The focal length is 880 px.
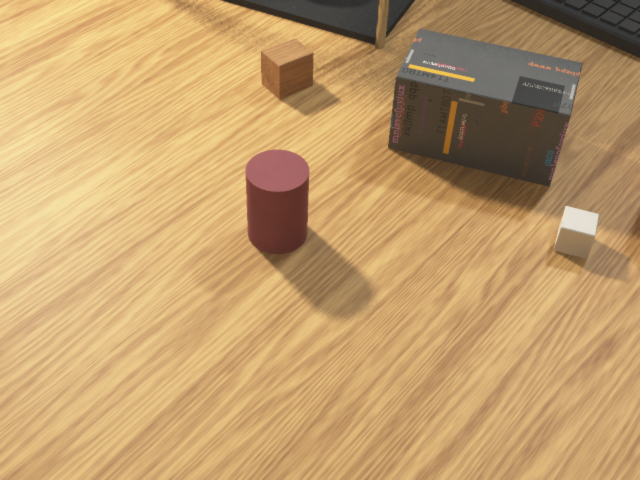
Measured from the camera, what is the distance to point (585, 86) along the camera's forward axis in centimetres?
76.4

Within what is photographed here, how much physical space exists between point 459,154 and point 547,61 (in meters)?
0.10

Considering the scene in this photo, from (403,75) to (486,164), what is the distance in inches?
3.77

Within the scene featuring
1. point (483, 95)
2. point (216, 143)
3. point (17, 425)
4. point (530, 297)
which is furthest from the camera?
point (216, 143)

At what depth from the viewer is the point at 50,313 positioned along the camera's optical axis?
0.57 metres

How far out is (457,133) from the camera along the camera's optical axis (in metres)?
0.66

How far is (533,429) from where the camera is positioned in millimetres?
520

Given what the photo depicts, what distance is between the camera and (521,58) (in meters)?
0.67

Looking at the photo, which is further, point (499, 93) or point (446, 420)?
point (499, 93)

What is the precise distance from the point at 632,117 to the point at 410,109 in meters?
0.21

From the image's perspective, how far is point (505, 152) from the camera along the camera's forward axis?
0.66 metres

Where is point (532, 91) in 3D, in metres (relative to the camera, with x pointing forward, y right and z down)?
(0.640, 0.155, -0.108)

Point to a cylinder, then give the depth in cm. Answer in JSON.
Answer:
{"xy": [277, 201], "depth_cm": 57.6}

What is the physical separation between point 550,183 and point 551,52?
18.7 cm

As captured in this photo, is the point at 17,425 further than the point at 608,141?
No

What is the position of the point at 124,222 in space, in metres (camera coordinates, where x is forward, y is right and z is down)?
(0.630, -0.140, -0.013)

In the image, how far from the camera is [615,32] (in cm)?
80.0

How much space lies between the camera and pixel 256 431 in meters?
0.51
